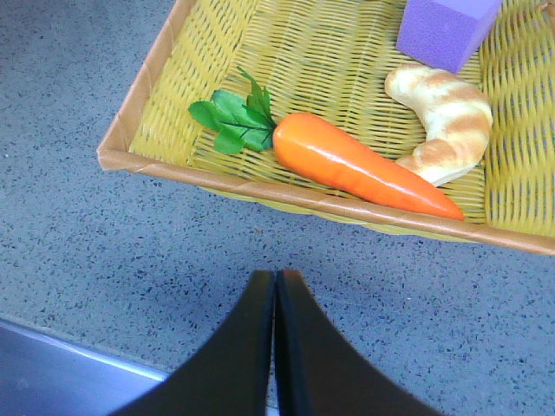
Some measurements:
measured distance the point at (x=377, y=263) to the point at (x=189, y=308) (centimeters) ... 12.9
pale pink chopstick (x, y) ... not in the image
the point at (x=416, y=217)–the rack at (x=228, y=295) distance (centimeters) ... not in frame
croissant pixel ... (x=442, y=124)
the point at (x=311, y=273) distance from viewpoint (centimeters) ... 28.8
carrot in frame ... Y
